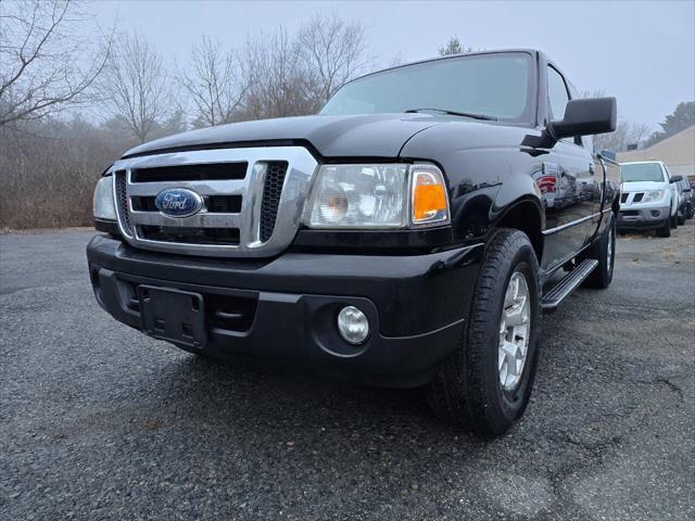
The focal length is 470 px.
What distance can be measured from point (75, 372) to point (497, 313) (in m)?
2.30

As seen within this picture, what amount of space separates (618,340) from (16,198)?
16.1 m

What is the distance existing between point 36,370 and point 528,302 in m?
2.66

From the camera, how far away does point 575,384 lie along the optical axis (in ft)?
8.10

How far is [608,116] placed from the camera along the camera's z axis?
229cm

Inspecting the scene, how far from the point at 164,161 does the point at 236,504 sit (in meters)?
1.25

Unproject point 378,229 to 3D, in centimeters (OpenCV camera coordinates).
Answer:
(9, -9, 145)

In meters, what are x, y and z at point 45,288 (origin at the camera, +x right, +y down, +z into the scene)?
(-3.12, 0.29, 4.91)

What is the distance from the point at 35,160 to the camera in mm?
15594

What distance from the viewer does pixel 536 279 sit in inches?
83.4

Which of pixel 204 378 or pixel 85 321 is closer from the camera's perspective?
pixel 204 378

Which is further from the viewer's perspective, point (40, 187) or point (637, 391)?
point (40, 187)

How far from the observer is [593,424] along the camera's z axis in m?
2.05

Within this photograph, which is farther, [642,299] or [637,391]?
[642,299]

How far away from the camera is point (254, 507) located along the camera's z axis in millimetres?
1524

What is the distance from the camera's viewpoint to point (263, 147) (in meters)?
1.61

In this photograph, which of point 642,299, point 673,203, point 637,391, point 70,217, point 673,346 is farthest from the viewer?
point 70,217

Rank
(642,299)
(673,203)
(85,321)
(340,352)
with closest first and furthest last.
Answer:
(340,352) → (85,321) → (642,299) → (673,203)

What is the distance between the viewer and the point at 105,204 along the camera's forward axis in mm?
2156

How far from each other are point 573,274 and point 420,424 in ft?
6.84

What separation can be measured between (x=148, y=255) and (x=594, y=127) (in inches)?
85.0

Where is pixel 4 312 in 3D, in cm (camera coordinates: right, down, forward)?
(-284, 43, 394)

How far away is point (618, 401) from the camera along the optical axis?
2.29m
